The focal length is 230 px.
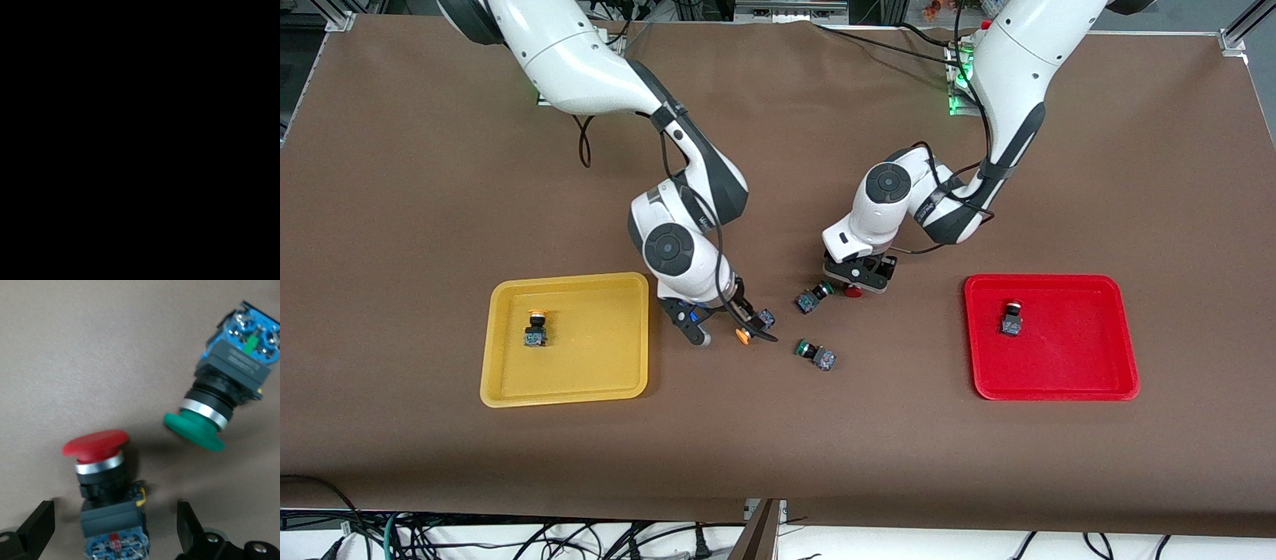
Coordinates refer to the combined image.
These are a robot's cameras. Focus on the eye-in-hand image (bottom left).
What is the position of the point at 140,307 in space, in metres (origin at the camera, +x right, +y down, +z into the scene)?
(0.000, -0.073, 0.148)

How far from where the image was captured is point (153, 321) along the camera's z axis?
14.9 cm

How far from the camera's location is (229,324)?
126 mm

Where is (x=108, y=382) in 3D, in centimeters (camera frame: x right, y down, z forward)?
(-2.1, -2.4, 14.8)

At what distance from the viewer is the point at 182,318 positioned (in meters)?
0.150

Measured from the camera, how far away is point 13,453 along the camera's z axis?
0.146 metres

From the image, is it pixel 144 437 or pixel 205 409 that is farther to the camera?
pixel 144 437

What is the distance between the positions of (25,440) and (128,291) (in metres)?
0.120

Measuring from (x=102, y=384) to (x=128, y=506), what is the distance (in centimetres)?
7.7

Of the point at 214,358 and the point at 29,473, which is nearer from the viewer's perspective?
the point at 214,358

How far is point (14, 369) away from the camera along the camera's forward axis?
5.70 inches

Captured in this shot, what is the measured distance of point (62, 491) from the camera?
0.149m

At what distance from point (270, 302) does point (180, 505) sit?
0.479 feet

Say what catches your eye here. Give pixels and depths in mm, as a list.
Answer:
- loose red btn [105, 481]: 126 mm

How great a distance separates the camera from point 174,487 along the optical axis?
15.3 cm

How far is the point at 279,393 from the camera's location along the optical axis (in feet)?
0.512

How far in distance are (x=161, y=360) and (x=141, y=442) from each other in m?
0.056
